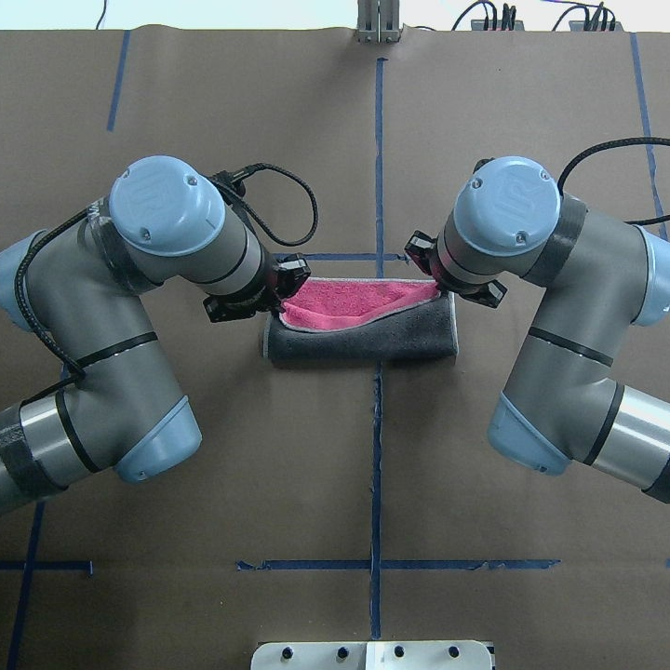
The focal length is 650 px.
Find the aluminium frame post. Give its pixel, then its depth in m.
(378, 20), 0.992 m
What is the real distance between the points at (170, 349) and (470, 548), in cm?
45.6
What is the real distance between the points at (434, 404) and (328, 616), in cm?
27.6
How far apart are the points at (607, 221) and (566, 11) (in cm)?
80.6
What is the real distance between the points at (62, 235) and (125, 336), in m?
0.093
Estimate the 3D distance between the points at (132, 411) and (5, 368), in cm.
41.9
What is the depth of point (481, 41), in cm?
103.0
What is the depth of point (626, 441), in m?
0.516
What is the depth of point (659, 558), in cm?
76.0
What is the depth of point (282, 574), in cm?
74.9
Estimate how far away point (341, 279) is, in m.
0.885
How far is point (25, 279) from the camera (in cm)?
51.2
